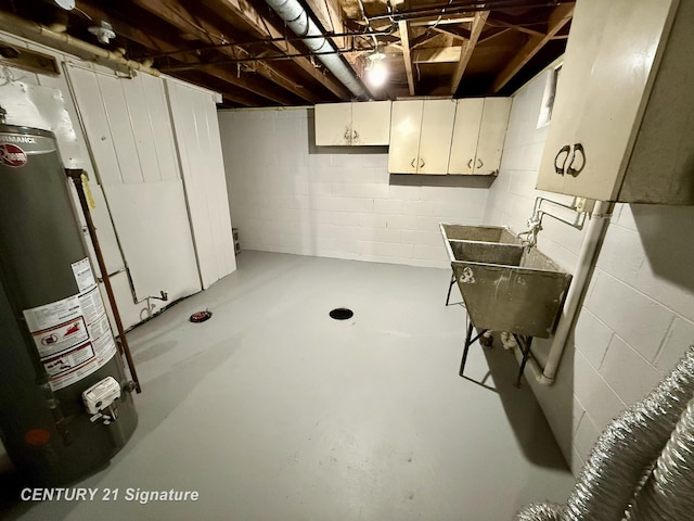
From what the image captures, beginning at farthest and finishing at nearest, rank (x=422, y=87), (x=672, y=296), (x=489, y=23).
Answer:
1. (x=422, y=87)
2. (x=489, y=23)
3. (x=672, y=296)

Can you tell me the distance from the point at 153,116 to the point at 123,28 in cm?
70

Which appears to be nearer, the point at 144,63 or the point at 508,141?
the point at 144,63

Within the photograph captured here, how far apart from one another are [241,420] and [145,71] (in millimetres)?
2825

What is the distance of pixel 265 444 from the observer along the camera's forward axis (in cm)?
146

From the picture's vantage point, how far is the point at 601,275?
1.26 m

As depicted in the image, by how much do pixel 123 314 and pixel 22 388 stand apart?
1.38m

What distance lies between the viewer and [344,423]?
1590 mm

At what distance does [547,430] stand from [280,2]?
2.79 meters

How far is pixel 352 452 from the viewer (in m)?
1.43

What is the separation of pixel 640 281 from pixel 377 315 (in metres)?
1.94

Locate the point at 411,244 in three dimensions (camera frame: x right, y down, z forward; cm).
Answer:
(95, -23, 394)

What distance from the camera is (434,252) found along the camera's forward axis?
3.88 m

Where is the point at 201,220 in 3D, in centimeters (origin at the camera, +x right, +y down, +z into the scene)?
(-167, -45, 306)

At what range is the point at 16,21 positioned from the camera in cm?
145

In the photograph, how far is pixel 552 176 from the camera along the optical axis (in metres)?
1.12

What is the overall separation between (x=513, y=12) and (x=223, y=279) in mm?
3712

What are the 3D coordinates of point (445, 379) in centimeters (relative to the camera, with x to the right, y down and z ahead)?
(71, 86, 193)

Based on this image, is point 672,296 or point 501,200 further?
point 501,200

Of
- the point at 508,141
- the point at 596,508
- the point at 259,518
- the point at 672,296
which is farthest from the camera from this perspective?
the point at 508,141

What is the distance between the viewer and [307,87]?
332cm

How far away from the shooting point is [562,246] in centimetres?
167

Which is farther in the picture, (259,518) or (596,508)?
(259,518)
